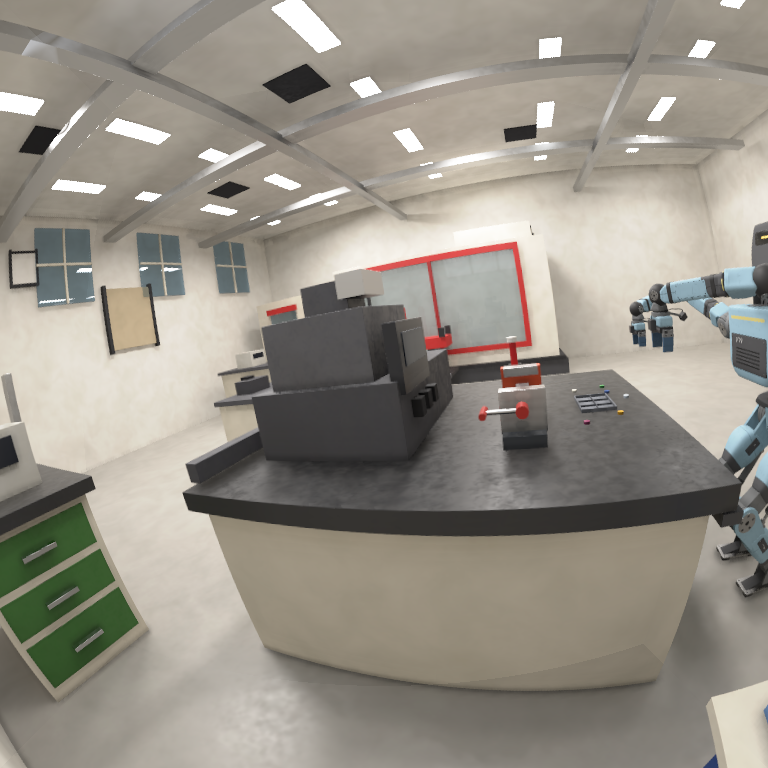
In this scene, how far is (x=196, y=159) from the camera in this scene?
4426 millimetres

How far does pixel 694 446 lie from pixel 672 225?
8630mm

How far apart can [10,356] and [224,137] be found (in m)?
4.391

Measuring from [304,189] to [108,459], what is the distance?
20.159 ft

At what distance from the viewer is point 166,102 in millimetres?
2889

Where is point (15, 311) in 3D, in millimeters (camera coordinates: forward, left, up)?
(3756, 5458, 1074)

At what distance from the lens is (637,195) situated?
21.484 ft

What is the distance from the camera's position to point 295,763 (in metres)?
0.855

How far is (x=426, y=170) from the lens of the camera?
5649 mm

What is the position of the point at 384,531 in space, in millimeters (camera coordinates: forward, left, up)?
(1006, -1, -406)

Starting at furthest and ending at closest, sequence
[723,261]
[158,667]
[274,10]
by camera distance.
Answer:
[723,261] → [274,10] → [158,667]

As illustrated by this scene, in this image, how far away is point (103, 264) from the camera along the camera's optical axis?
5.308 metres

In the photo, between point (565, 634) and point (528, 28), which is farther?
point (528, 28)

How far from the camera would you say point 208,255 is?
7888mm

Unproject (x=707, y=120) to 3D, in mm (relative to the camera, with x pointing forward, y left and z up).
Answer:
(3730, -5480, 4464)

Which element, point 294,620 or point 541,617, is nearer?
point 541,617

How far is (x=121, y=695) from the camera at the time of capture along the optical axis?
3.492 ft

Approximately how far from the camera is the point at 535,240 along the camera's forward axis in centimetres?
619.7

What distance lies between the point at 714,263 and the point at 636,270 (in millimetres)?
2142

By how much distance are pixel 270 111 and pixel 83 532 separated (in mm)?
4701

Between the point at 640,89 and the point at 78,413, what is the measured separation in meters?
9.716

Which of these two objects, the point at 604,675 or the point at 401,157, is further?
the point at 401,157

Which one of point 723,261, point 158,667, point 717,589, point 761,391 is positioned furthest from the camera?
point 723,261
